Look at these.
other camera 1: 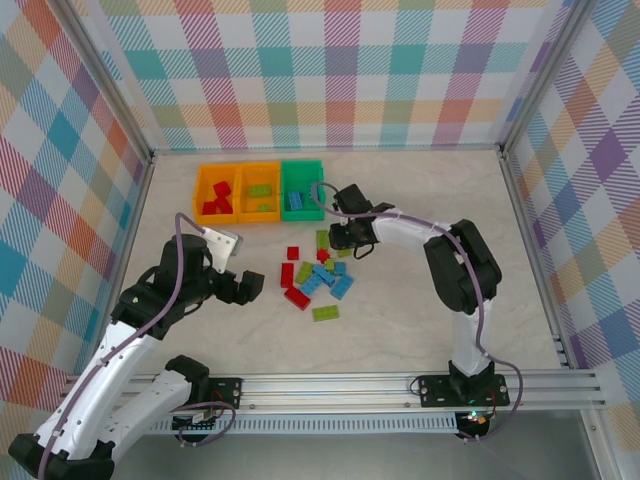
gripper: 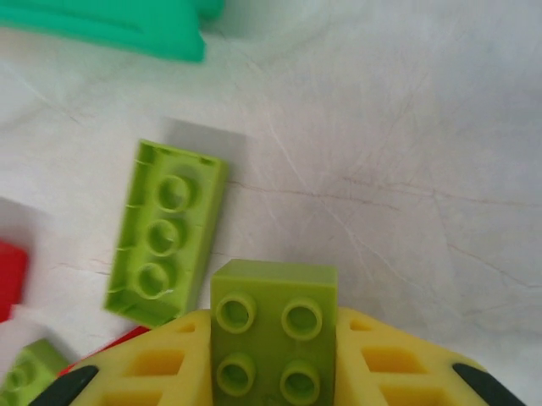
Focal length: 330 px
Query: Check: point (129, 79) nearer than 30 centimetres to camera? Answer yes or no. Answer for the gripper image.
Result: Yes.
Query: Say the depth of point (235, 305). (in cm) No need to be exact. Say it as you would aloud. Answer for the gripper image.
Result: Eight centimetres.
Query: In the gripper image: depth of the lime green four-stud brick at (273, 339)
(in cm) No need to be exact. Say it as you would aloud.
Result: Eight centimetres.
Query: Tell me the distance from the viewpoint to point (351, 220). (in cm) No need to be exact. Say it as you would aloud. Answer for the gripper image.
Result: Eleven centimetres.
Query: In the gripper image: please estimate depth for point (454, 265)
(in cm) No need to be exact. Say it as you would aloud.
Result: Eleven centimetres.
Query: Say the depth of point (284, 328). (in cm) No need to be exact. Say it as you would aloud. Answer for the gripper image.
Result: Seven centimetres.
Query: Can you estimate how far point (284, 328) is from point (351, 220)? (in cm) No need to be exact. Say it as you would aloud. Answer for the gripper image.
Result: Five centimetres.
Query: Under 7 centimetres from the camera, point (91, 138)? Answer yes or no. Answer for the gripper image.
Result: No.
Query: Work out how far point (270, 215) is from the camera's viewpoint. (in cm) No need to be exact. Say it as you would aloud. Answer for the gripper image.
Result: Twelve centimetres.
